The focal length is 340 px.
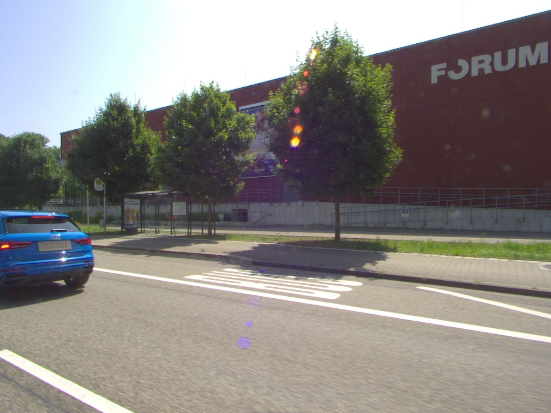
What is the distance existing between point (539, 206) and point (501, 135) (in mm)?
5530

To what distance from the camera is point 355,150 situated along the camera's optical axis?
1212 centimetres

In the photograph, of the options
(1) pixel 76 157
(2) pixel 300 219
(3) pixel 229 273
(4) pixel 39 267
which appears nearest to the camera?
(4) pixel 39 267

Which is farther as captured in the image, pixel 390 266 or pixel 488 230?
pixel 488 230

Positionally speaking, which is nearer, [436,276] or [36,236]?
[36,236]

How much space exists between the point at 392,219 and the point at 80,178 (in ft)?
65.9

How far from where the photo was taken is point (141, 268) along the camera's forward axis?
9465mm

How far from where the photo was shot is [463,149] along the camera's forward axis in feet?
71.9

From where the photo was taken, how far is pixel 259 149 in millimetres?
30338

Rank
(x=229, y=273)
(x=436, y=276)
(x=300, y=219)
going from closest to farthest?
(x=436, y=276), (x=229, y=273), (x=300, y=219)

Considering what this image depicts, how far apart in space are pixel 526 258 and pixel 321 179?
6664 mm

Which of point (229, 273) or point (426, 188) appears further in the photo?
point (426, 188)

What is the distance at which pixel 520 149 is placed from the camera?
2038 centimetres

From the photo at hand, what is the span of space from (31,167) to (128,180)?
15.2 m

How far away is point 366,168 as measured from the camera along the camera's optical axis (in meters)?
12.4

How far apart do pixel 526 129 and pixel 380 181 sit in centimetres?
1344

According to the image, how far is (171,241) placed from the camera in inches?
610

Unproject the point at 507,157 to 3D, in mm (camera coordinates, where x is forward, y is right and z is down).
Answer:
(20690, 14022, -2853)

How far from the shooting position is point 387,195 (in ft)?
80.2

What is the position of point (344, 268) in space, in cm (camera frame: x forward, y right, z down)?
(894, 184, 158)

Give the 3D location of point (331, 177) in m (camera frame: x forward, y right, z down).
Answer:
(12.37, 2.04, -1.03)

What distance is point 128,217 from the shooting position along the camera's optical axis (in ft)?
67.8

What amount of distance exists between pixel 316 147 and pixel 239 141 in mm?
6674
